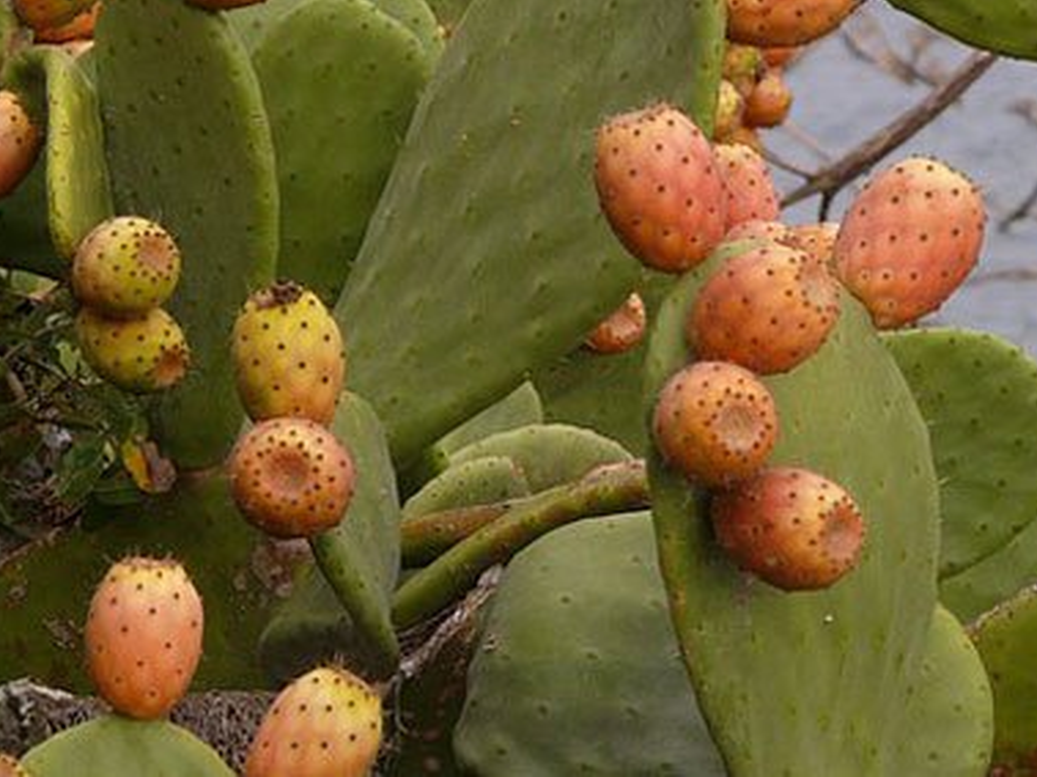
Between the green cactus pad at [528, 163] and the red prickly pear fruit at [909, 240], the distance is 0.38 m.
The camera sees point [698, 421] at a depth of 2.26 m.
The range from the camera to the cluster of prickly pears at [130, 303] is 2.57 m.
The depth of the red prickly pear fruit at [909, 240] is 2.38 m.
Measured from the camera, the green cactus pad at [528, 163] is 2.70 m away.
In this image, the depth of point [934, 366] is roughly 2.97 m.
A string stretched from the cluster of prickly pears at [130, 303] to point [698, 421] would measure 0.43 m.
